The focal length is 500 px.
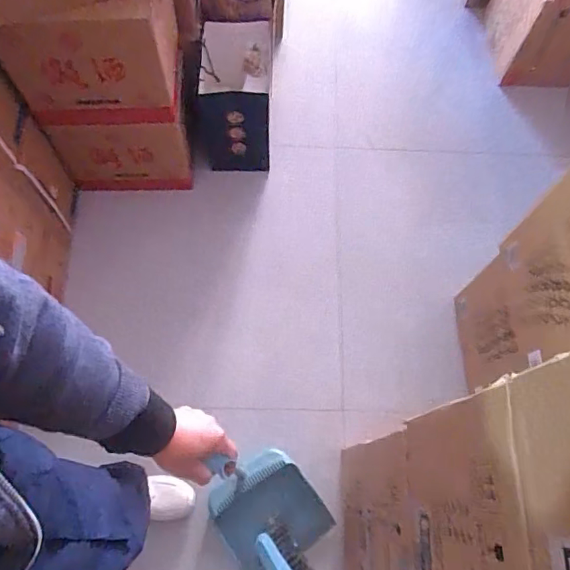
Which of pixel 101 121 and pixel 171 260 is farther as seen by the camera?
pixel 171 260

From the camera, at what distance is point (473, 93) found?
174.3cm

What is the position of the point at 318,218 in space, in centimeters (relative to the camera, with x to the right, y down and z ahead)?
(10.6, -21.0, 157.0)

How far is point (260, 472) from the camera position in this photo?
110.6 centimetres

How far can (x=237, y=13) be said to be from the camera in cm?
126.3

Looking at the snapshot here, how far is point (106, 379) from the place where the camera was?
41.9 cm

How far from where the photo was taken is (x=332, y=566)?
1070mm

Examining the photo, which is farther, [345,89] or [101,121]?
[345,89]

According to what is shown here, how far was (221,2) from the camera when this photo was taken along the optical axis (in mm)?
1262

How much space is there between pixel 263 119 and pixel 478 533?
1.087m

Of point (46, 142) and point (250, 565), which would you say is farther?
point (46, 142)

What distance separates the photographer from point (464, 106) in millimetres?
1716

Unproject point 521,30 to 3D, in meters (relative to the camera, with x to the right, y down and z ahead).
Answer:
(0.750, -0.807, 1.593)

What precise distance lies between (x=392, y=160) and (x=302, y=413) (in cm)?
85.5

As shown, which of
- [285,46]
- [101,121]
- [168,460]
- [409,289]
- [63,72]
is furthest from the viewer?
[285,46]

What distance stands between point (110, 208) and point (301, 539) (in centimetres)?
118.3

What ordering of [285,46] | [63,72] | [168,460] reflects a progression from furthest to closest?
[285,46] → [63,72] → [168,460]

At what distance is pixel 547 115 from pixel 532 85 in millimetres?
140

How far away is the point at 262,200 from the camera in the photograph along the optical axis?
1612mm

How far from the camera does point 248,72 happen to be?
1.368 m

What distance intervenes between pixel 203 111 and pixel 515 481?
1.153m

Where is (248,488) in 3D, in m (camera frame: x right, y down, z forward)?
(-0.080, 0.452, 1.097)

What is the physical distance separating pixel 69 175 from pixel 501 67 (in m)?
1.454
